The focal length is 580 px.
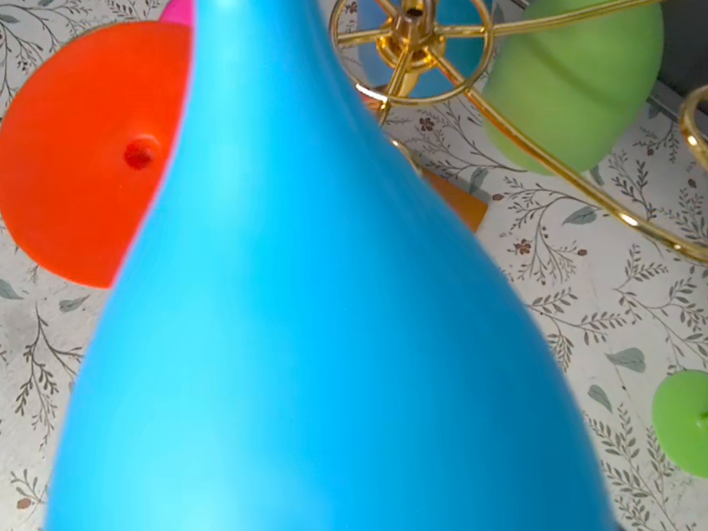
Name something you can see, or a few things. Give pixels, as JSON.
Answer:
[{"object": "wine glass rack", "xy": [409, 30]}]

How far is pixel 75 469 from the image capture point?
0.06m

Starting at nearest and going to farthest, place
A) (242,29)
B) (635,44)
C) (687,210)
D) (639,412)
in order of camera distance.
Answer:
(242,29)
(635,44)
(639,412)
(687,210)

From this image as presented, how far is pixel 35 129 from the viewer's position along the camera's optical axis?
0.514 feet

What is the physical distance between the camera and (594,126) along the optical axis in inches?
11.70

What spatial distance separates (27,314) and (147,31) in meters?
0.41

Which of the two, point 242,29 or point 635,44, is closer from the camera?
point 242,29

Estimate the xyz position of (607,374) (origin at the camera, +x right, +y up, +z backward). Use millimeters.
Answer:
(204, -80, -486)

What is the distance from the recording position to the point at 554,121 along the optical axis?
302mm

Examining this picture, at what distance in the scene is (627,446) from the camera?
1.546ft

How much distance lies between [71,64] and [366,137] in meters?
0.14

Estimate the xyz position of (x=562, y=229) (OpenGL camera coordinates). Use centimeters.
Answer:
(18.4, 3.2, -51.8)

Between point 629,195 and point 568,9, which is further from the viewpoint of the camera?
point 629,195

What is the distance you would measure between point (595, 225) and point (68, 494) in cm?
52.1

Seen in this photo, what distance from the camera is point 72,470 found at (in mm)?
62

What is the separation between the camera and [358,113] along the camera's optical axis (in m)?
0.06

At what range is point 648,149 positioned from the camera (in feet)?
1.77

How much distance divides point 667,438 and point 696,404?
0.04m
